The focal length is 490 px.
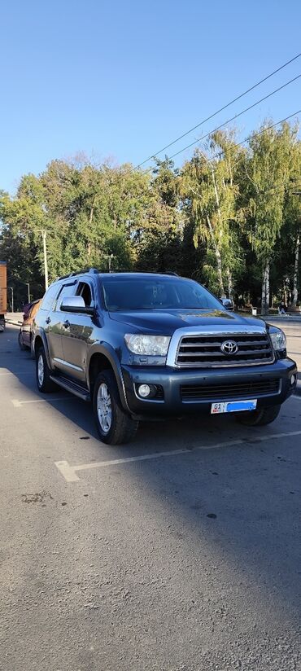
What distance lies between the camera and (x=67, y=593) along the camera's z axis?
263cm

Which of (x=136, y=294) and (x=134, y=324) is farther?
(x=136, y=294)

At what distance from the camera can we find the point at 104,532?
10.9 feet

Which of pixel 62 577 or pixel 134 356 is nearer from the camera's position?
pixel 62 577

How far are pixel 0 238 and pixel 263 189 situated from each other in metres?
40.3

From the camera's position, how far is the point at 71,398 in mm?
7832

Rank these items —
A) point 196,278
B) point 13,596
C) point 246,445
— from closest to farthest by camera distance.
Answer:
point 13,596, point 246,445, point 196,278

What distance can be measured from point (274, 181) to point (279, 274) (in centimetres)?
1338

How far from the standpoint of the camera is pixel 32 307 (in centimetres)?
1426

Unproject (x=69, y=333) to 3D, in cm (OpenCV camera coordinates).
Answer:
(-106, -3, 635)

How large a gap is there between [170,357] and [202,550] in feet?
6.13

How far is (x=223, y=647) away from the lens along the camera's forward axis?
2225mm

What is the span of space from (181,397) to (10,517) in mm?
1771

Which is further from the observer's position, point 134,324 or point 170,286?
point 170,286

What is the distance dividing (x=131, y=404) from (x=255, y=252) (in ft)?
131

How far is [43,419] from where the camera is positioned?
6.45m

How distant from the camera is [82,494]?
3.96 m

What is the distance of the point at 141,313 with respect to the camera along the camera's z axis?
5207 millimetres

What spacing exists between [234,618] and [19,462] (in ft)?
9.52

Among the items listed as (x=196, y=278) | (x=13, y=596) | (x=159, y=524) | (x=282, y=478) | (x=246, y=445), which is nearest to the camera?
(x=13, y=596)

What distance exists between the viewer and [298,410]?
6.82 m

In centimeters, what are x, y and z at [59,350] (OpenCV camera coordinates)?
(-128, 21, 685)

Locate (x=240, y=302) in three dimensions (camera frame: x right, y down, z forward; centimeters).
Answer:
(1159, -425, 6262)
